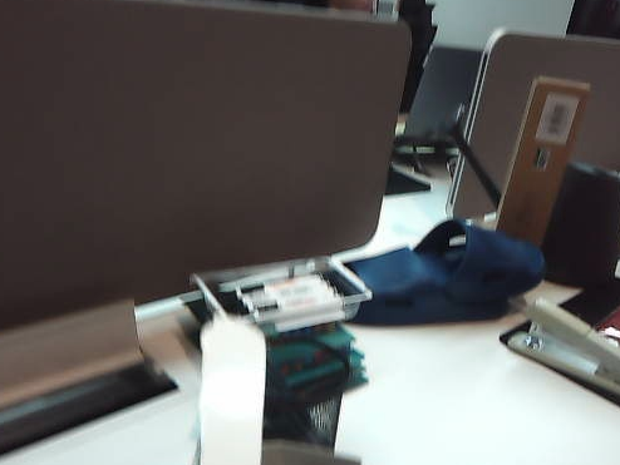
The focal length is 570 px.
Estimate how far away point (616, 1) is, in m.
3.779
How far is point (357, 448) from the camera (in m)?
0.526
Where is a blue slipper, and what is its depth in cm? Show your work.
Location: (462, 275)
Opposite edges: (443, 224), (449, 321)
Span in the image = √((449 - 443)² + (321 - 224)²) = 97 px
True span ≈ 13.4 cm
Distance = focal length · true span / span in the image = 570 · 13.4 / 97 = 78.7 cm
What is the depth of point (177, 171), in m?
0.612
